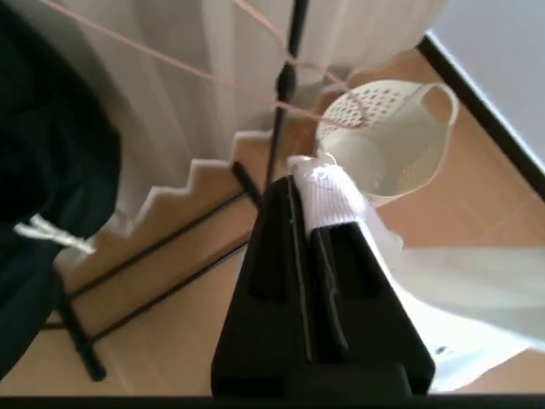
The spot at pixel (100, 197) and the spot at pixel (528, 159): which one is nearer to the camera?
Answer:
the spot at pixel (100, 197)
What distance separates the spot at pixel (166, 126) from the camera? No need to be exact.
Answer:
1.1 m
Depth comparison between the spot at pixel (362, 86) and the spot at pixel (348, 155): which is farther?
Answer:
the spot at pixel (348, 155)
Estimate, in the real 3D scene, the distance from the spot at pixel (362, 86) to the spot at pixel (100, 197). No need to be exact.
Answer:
0.9 m
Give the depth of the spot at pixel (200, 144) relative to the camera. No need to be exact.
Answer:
1.3 m
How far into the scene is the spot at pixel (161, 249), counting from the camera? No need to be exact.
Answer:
1.3 m
